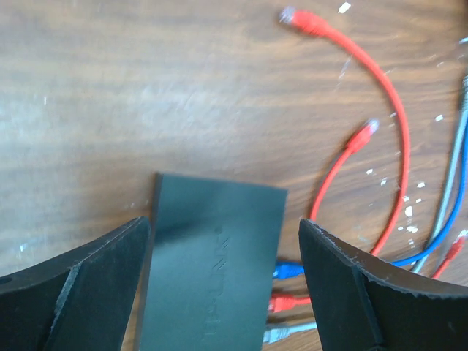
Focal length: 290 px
Operator: When handing tools across in bottom-to-top image order, which of the grey plug at (x=276, y=334) or the blue plug at (x=289, y=270) passes over first?
Robot: the grey plug
Operator: Measuring the grey plug at (x=276, y=334)'s sideways offset from the gripper along the camera's left-to-right axis, is it positive or negative?
Robot: positive
